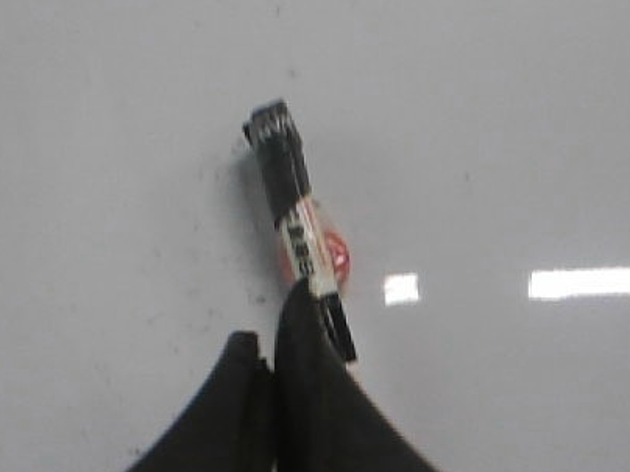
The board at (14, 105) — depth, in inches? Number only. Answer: 13.8
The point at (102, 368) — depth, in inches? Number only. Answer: 13.0
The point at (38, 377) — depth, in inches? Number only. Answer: 13.0
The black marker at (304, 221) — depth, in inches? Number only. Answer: 12.2
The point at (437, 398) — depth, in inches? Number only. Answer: 12.8
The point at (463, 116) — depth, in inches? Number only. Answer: 13.5
